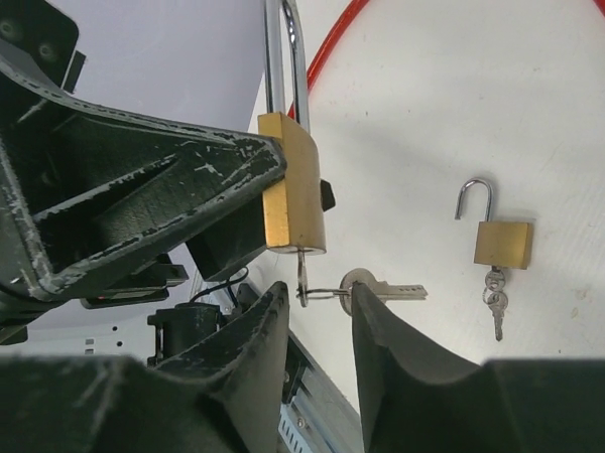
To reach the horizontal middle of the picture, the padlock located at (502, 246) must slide left.
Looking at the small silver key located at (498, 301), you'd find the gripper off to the left in this shot.
